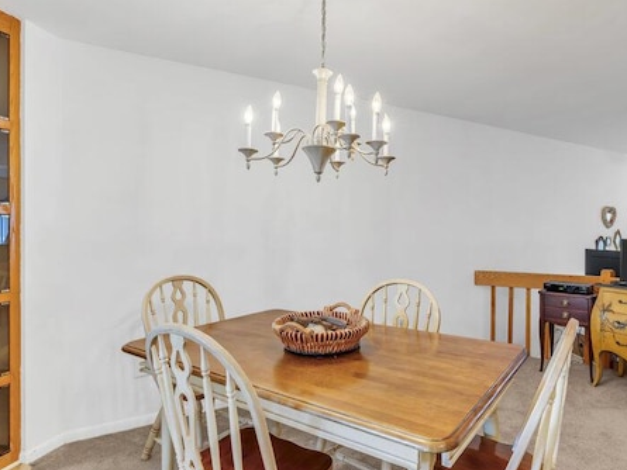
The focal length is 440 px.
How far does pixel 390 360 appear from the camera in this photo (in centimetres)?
163

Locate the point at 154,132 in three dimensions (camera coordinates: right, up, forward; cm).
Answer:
(-95, 62, 278)

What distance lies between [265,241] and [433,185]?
1.68 meters

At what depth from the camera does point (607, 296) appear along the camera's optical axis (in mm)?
2990

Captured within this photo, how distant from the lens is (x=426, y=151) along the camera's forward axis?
12.6 feet

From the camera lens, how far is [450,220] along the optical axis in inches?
157

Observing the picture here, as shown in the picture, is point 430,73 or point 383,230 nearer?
point 430,73

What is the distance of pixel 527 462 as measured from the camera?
4.79 feet

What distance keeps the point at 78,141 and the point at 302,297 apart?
171 centimetres

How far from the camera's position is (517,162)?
439cm

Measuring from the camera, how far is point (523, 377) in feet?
11.1

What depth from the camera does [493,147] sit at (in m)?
4.22

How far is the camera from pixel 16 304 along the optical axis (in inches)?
94.7

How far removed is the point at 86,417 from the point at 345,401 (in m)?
2.03

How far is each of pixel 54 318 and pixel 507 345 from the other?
2.33 m

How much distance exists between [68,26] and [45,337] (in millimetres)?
1622

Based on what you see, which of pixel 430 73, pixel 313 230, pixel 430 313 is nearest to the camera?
pixel 430 313

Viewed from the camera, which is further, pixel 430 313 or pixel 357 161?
pixel 357 161

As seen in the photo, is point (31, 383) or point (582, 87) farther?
point (582, 87)

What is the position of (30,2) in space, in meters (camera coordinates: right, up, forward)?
(-1.29, 1.08, 2.16)

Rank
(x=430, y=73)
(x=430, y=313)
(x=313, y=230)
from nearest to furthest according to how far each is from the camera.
(x=430, y=313) < (x=430, y=73) < (x=313, y=230)

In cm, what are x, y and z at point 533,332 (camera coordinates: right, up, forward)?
(227, -101, 432)

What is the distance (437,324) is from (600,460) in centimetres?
112
